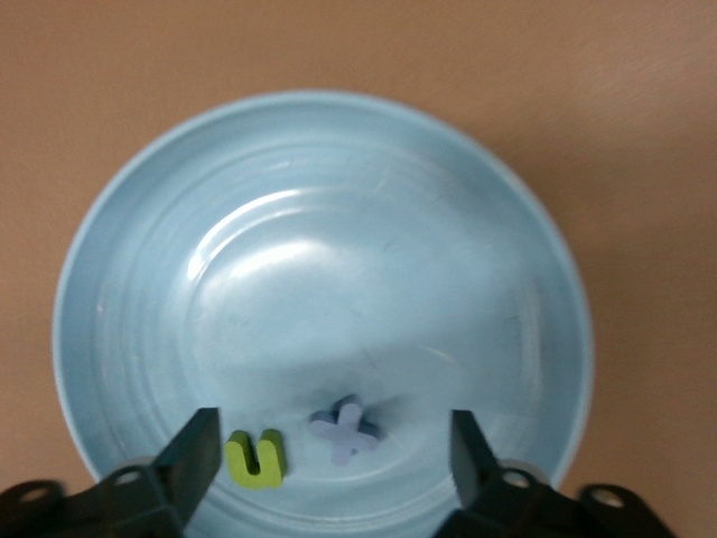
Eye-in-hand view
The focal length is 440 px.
Can you tell how far the surface at (278, 305) is from the camera (centimetres)?
17.8

Need depth of the surface at (505, 116) from the camera. Measure in centimetres.
16.5

How far is it from the surface at (213, 130) over to the surface at (288, 265) (centimetres)?
5.7

Could you estimate how far the surface at (123, 498) is from the camera (centimetres)?
9.9

How far from the camera would you say the surface at (288, 265) is (centimetres)?
17.6

Depth estimate for the surface at (213, 130), please. Measure in centimetres.
15.6

